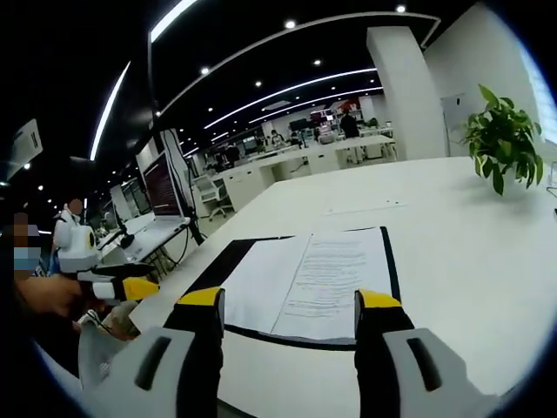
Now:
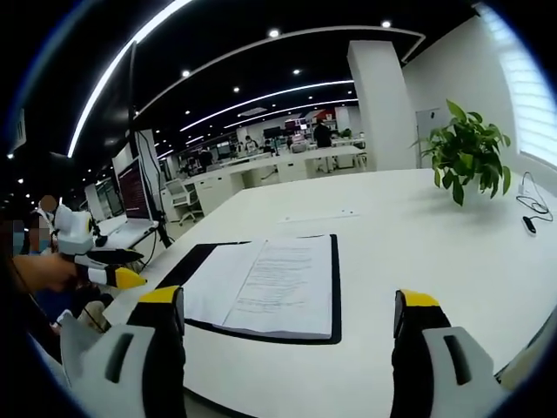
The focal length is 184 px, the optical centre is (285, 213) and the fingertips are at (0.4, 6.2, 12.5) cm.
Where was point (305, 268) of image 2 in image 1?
[360, 265]
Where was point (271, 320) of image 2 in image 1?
[328, 325]
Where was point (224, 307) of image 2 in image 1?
[272, 311]
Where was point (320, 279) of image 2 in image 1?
[378, 277]
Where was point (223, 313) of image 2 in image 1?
[271, 318]
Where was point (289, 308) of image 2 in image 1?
[347, 311]
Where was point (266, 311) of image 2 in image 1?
[322, 315]
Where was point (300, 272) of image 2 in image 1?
[355, 269]
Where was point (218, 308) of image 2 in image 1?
[264, 313]
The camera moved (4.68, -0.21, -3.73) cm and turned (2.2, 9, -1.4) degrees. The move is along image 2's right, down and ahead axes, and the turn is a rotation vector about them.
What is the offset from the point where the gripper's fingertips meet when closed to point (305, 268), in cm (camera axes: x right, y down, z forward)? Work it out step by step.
Same point in image 1: (360, 265)
Lens distortion: too large to triangulate
Depth ≈ 37.8 cm
Right of the camera ≈ 4.3 cm
Down from the camera ≈ 11.7 cm
From the fingertips = (right, down, depth) − fingertips = (4.3, 11.7, 37.8) − (0.4, 6.2, 12.5) = (3.9, 5.5, 25.3) cm
Between the fingers? no
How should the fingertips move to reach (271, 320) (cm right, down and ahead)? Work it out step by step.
Same point in image 1: (328, 325)
Lens distortion: too large to triangulate
Depth ≈ 26.9 cm
Right of the camera ≈ -2.5 cm
Down from the camera ≈ 17.7 cm
From the fingertips = (right, down, depth) − fingertips = (-2.5, 17.7, 26.9) − (0.4, 6.2, 12.5) = (-2.9, 11.5, 14.4) cm
Between the fingers? no
